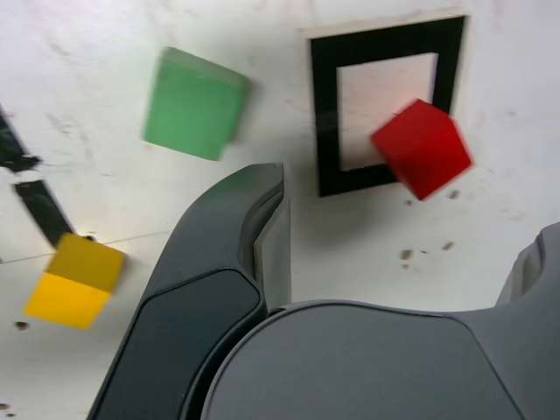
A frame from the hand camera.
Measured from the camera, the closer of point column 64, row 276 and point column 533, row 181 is point column 64, row 276.
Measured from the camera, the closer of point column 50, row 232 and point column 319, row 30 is point column 319, row 30.
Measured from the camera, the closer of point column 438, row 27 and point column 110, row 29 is point column 110, row 29.
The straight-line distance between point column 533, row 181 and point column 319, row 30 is 221 mm.
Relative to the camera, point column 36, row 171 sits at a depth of 205 mm.
